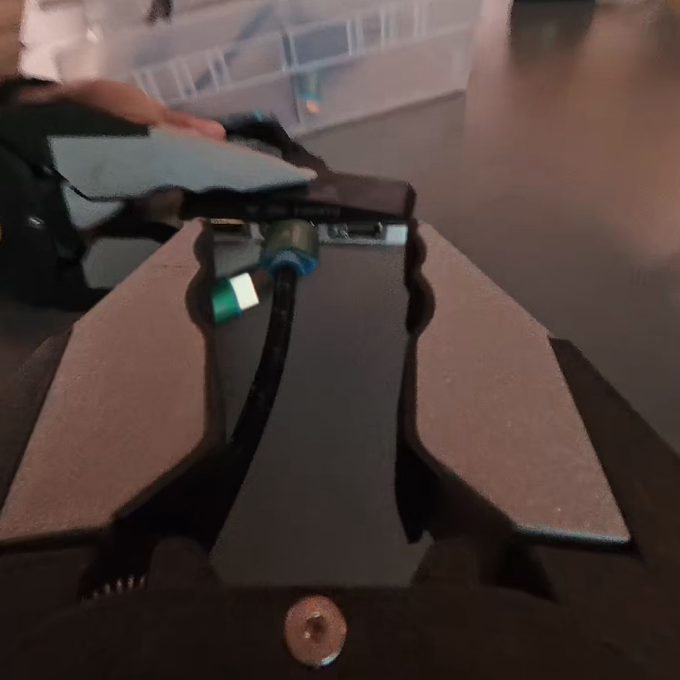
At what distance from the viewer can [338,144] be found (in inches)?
14.19

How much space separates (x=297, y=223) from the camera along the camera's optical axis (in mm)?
188

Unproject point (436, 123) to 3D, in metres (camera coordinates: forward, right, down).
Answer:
(0.363, 0.068, -0.160)

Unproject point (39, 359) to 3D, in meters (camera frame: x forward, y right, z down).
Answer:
(0.085, -0.050, 0.003)

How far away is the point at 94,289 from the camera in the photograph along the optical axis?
0.741 feet

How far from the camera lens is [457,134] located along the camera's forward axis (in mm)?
352

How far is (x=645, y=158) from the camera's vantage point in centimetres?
31.5

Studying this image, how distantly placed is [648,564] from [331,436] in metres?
0.170

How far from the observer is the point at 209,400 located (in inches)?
3.16

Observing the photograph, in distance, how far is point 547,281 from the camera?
26.7cm

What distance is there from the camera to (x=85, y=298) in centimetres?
22.9

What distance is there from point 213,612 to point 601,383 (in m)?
0.066

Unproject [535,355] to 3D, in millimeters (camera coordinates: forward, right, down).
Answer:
(92, 33, 2)

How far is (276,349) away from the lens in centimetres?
15.4
